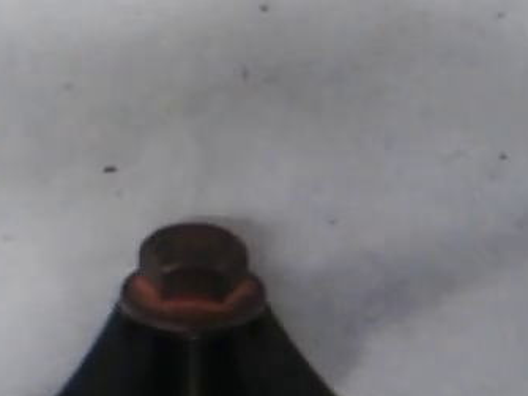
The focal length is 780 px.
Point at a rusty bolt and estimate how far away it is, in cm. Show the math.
Location: (191, 289)
Opposite edges: (126, 280), (259, 280)
Size in the image = 259 − 126 = 133 px
Actual size ≈ 1.8 cm
Depth = focal length × actual size / size in the image = 780 × 1.8 / 133 = 10.6 cm
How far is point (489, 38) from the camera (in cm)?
11.2
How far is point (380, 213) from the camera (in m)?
0.116
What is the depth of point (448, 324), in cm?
12.2
